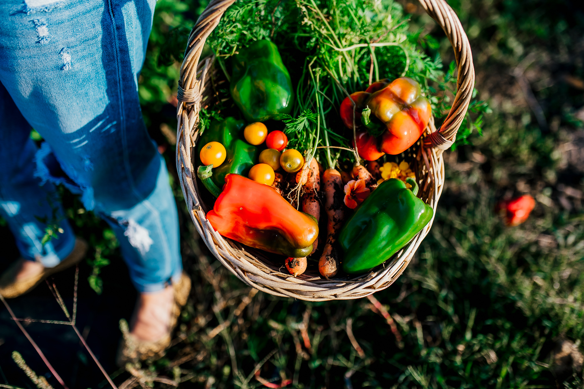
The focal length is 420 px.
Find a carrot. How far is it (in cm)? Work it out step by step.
Position in the image: (333, 221)
Edge pixels: (328, 278), (334, 169)
Size in the image = √((334 − 328)² + (278 − 169)²) = 109 px
Physical size ≈ 12.2 cm
Depth = focal length × physical size / size in the image = 420 × 12.2 / 109 = 47.0 cm
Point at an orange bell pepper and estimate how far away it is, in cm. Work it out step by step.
Position in the image: (397, 115)
Edge pixels: (387, 153), (406, 77)
Size in the image = √((406 − 387)² + (153 − 77)²) = 78 px
Physical size ≈ 8.1 cm
Depth = focal length × physical size / size in the image = 420 × 8.1 / 78 = 43.6 cm
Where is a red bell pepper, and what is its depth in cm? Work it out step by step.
Position in the image: (261, 218)
Edge pixels: (205, 178), (312, 242)
Size in the image = √((312 − 205)² + (242 − 178)²) = 125 px
Physical size ≈ 12.6 cm
Depth = focal length × physical size / size in the image = 420 × 12.6 / 125 = 42.3 cm
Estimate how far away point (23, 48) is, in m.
0.34
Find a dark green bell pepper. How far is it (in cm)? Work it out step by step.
Position in the image: (383, 225)
Edge pixels: (343, 270), (417, 184)
Size in the image = √((417 − 343)² + (270 − 184)²) = 113 px
Physical size ≈ 11.5 cm
Depth = focal length × physical size / size in the image = 420 × 11.5 / 113 = 42.7 cm
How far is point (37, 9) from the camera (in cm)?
32.8
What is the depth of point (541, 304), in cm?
57.0
